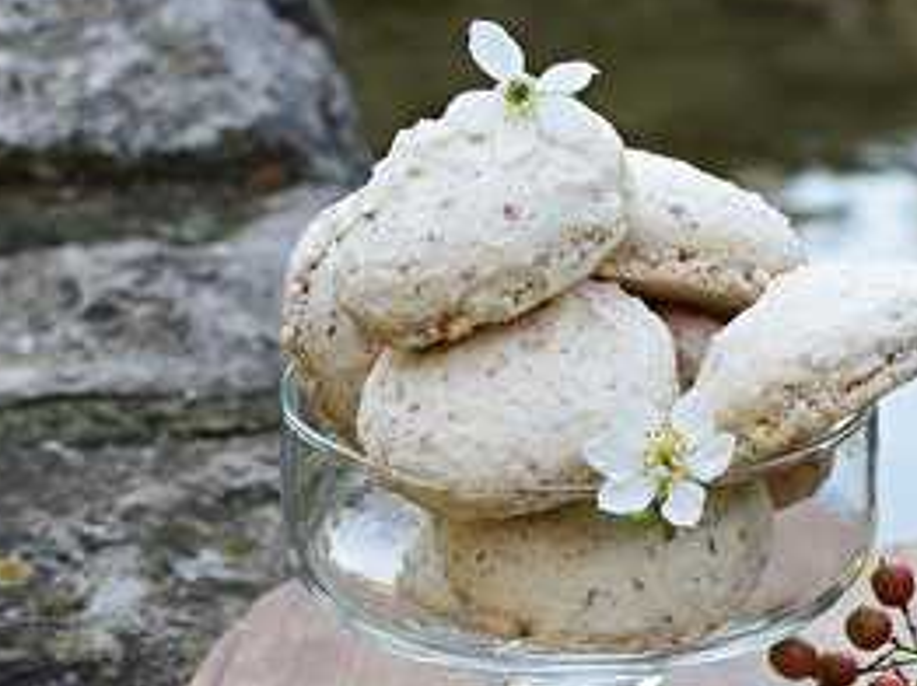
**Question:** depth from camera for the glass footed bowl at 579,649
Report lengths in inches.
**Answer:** 27.7in

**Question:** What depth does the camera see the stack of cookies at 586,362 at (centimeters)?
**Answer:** 68.2cm

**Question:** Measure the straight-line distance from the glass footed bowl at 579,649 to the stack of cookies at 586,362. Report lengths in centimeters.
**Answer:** 4.8cm

